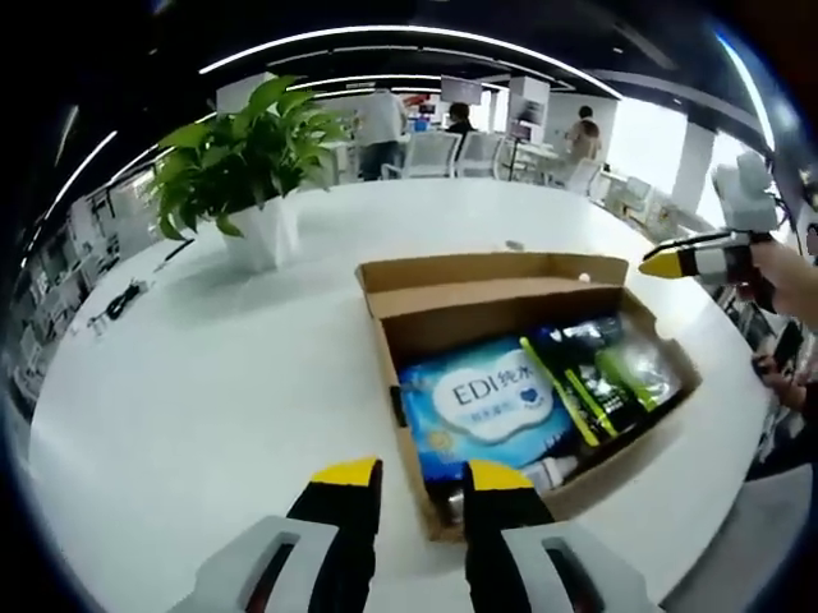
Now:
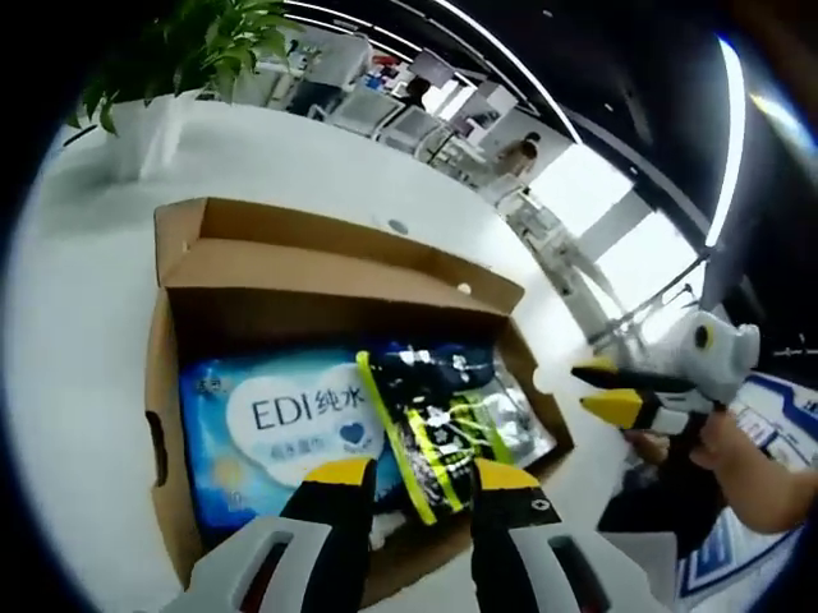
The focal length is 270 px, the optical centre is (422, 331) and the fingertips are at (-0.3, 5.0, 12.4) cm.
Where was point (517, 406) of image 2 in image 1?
[647, 355]
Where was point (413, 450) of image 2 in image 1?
[575, 397]
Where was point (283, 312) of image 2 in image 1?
[463, 320]
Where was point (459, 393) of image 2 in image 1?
[600, 353]
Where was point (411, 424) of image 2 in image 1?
[570, 381]
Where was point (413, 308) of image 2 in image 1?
[552, 298]
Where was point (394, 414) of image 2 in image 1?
[557, 376]
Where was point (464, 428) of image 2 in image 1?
[609, 377]
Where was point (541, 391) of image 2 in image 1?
[664, 338]
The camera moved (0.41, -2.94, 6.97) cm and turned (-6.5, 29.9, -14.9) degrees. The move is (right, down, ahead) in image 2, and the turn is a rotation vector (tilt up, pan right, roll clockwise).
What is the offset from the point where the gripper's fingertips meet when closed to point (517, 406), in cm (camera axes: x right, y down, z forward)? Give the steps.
In image 1: (647, 355)
Lens distortion: too large to triangulate
Estimated depth ~ 23.1 cm
Right of the camera ~ 8.7 cm
Down from the camera ~ 6.9 cm
From the fingertips = (right, down, depth) - fingertips = (8.7, 6.9, 23.1) - (-0.3, 5.0, 12.4) = (9.0, 1.9, 10.7) cm
Would closing now pinch that exact spot? no
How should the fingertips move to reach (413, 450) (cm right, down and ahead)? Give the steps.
In image 1: (575, 397)
Lens distortion: too large to triangulate
Estimated depth ~ 15.3 cm
Right of the camera ~ -0.6 cm
Down from the camera ~ 7.2 cm
From the fingertips = (right, down, depth) - fingertips = (-0.6, 7.2, 15.3) - (-0.3, 5.0, 12.4) = (-0.3, 2.2, 2.9) cm
Would closing now pinch that exact spot? no
